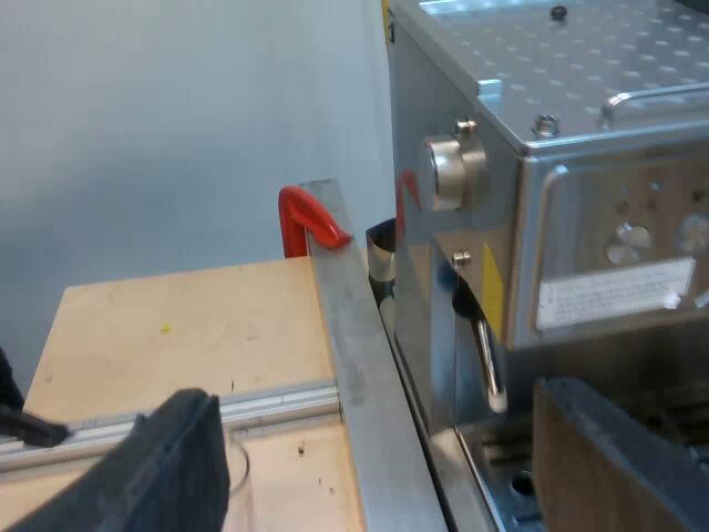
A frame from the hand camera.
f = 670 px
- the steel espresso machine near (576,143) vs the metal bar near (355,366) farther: the metal bar
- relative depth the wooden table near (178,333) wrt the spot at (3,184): -46.5 centimeters
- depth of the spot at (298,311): 69.9 centimeters
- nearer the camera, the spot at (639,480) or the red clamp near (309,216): the spot at (639,480)
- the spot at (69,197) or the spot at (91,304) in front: the spot at (91,304)
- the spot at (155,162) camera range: 116.5 centimeters
